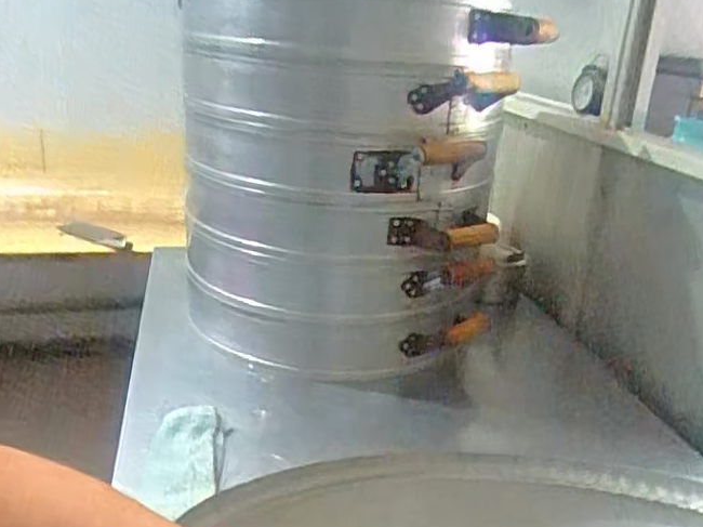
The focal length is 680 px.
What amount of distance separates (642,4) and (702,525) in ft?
2.609

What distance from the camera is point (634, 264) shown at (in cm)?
115.6

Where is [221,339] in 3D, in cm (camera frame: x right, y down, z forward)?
(-21.5, 12.5, 113.1)

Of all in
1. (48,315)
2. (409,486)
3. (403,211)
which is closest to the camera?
(409,486)

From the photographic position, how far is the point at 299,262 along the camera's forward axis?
102.1 centimetres

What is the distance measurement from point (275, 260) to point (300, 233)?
0.056 m

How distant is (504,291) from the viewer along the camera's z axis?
1.297 m

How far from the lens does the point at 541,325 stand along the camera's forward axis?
130.4cm

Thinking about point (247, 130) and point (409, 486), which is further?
point (247, 130)

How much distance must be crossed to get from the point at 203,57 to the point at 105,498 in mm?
886

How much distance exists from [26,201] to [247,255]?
1079 millimetres

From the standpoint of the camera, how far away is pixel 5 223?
176.5 centimetres

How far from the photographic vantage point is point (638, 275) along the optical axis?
1154 mm

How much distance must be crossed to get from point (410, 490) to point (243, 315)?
0.460 metres

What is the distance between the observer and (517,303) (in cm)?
131.8

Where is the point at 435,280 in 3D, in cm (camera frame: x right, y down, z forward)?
(12.8, 2.6, 103.4)

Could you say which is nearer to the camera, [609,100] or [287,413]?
[287,413]

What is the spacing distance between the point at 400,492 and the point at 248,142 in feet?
1.815

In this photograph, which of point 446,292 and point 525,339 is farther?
point 525,339

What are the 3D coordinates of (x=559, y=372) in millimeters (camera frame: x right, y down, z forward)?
(376, 197, 1219)

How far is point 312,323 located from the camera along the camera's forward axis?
3.429 ft

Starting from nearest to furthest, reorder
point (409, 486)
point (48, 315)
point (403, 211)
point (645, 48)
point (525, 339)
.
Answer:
1. point (409, 486)
2. point (403, 211)
3. point (645, 48)
4. point (525, 339)
5. point (48, 315)

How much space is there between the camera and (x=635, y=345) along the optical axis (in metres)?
1.169
